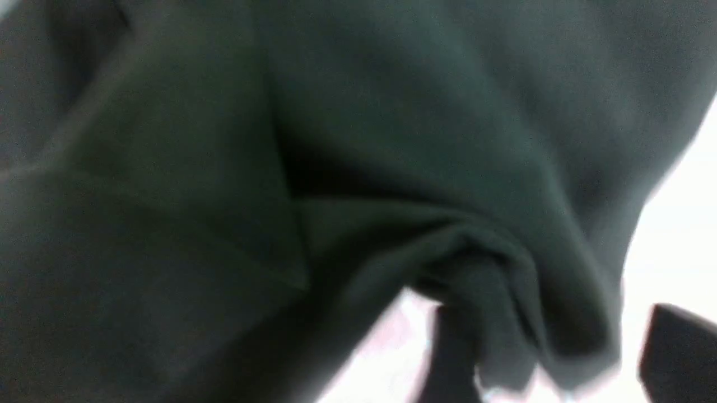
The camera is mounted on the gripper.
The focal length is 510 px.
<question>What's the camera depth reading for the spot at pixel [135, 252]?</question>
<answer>Looking through the camera, the spot at pixel [135, 252] is about 0.11m away.</answer>
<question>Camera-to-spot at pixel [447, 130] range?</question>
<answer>The z-distance from the camera to the spot at pixel [447, 130] is 0.13m.</answer>
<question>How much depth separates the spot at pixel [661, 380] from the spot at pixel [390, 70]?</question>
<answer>Relative to the camera, the spot at pixel [390, 70] is deeper than the spot at pixel [661, 380] by 0.03m.</answer>
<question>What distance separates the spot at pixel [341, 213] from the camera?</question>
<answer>From the viewpoint of this photo, the spot at pixel [341, 213] is 0.12m away.</answer>
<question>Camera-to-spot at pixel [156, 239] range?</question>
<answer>The spot at pixel [156, 239] has a depth from the camera of 0.11m.</answer>
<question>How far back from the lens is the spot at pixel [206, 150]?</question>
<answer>Judging by eye, the spot at pixel [206, 150] is 0.12m from the camera.</answer>
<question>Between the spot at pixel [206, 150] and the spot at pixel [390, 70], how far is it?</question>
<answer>The actual distance between the spot at pixel [390, 70] and the spot at pixel [206, 150] is close to 0.05m.</answer>
